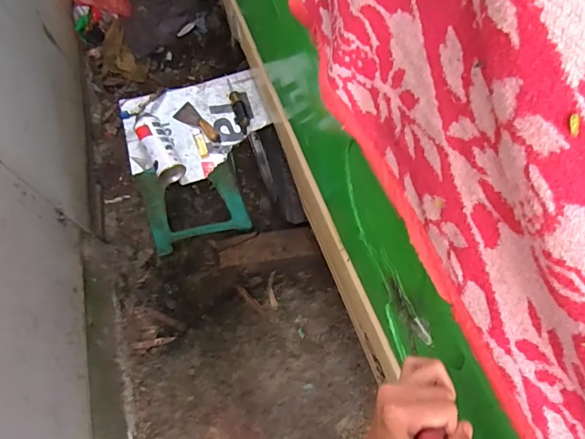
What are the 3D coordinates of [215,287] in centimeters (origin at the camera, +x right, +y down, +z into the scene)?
(-25.5, 22.1, 140.3)

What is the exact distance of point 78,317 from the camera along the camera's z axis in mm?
1037

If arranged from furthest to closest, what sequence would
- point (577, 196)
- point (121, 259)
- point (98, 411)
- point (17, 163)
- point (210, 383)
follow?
1. point (121, 259)
2. point (210, 383)
3. point (98, 411)
4. point (17, 163)
5. point (577, 196)

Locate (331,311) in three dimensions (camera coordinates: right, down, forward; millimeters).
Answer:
(121, 287, 1354)

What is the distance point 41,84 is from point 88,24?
55.4 centimetres

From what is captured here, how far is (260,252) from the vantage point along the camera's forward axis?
52.96 inches

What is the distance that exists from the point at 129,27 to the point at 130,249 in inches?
33.47

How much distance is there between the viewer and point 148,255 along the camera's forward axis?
4.617 feet

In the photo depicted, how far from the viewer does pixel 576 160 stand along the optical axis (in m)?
0.231

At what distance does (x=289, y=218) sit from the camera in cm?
127.1

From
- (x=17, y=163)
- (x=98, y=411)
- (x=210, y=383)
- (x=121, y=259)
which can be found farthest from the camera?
(x=121, y=259)

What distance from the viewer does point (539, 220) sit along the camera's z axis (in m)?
0.266

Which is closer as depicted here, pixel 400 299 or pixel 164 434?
pixel 400 299

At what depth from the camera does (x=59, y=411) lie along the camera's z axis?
89.9 cm

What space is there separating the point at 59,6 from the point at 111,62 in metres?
0.248

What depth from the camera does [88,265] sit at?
1195 mm

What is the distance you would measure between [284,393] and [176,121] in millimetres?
842

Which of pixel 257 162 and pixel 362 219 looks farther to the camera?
pixel 257 162

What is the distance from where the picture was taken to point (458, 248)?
374mm

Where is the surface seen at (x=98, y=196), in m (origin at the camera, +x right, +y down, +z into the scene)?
(-0.649, -0.080, 1.395)

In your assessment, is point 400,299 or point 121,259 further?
point 121,259

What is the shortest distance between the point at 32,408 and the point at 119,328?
1.698 feet

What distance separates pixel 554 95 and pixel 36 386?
98.4 cm
